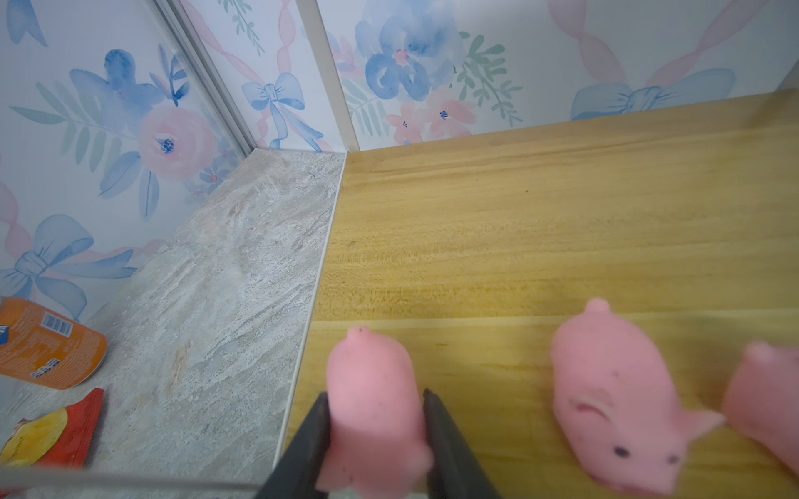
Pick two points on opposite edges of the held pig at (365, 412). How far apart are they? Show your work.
Physical size: about 2.8 cm
Endpoints: (329, 409), (424, 417)
Size in pixels = sqrt((424 - 329)^2 + (417 - 409)^2) = 95 px
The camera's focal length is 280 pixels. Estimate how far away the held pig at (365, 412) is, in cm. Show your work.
Distance = focal length * physical size / size in pixels = 280 * 2.8 / 95 = 8.3 cm
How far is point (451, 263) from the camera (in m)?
0.143
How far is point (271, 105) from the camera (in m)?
0.558
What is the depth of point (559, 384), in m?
0.090
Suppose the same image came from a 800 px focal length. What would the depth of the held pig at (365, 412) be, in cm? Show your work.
Distance = focal length * physical size / size in pixels = 800 * 2.8 / 95 = 23.6 cm
